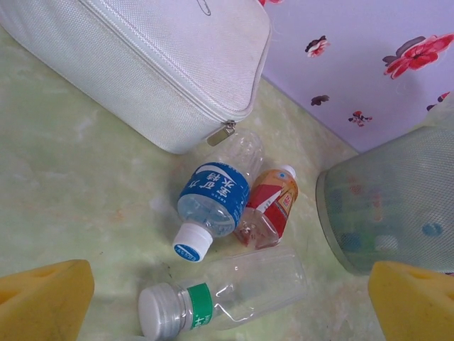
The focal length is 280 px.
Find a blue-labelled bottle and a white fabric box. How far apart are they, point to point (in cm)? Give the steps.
Blue-labelled bottle: pixel (215, 195), depth: about 25.0 cm
White fabric box: pixel (174, 65), depth: about 22.6 cm
Gap across the image: about 11.2 cm
Depth gap = 25.0 - 22.6 = 2.4 cm
Total distance = sqrt(gap across the image^2 + depth gap^2) = sqrt(11.2^2 + 2.4^2) = 11.5 cm
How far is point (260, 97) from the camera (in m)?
0.50
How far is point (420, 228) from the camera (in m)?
0.38
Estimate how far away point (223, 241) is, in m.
0.32
